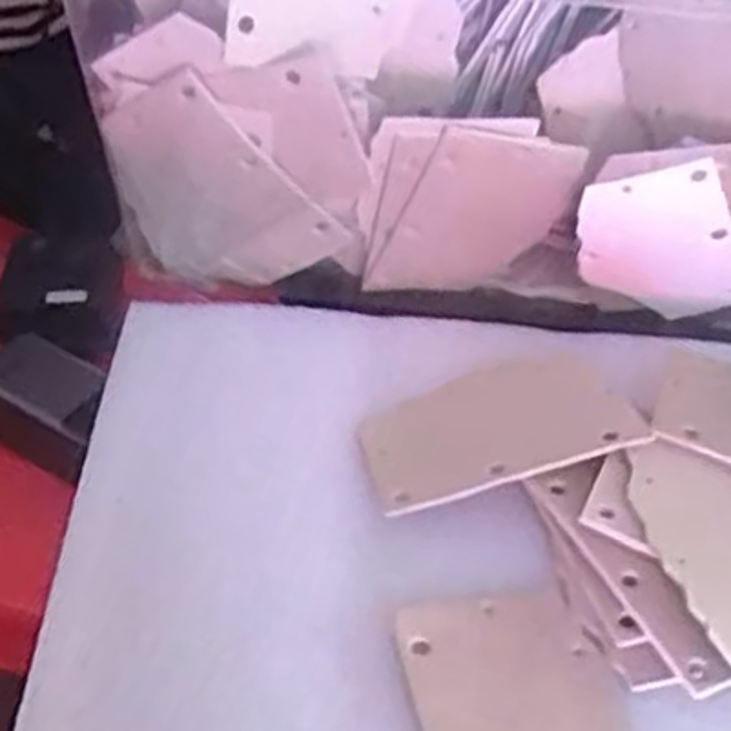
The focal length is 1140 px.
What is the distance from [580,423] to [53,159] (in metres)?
0.680

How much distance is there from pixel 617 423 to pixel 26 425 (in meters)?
0.458

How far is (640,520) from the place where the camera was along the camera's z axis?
329mm

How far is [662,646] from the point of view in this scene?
1.035 feet

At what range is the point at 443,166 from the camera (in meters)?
0.375

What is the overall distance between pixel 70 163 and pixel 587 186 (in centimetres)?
63.9

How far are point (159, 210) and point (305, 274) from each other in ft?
0.191

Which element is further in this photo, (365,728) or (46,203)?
(46,203)

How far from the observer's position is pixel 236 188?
1.272ft

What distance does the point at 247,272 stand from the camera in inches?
16.57

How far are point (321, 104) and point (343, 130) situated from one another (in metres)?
0.011

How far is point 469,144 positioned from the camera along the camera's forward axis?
0.365 m

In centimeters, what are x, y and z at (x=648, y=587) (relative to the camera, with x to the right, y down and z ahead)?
(8.0, 6.3, 32.3)

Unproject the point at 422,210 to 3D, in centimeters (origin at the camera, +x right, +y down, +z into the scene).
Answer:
(2.0, -5.4, 39.6)

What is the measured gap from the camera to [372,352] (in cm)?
40.3

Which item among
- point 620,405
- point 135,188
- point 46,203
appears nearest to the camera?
point 620,405

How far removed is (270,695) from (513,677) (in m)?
0.066

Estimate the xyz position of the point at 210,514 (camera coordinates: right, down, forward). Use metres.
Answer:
(-0.047, 0.045, 0.349)

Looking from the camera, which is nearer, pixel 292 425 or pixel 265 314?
pixel 292 425

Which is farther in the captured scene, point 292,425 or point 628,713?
point 292,425

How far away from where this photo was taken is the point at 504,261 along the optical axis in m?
0.424

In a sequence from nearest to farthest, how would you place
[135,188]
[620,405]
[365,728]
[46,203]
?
[365,728] < [620,405] < [135,188] < [46,203]

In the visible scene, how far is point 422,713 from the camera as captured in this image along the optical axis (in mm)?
301
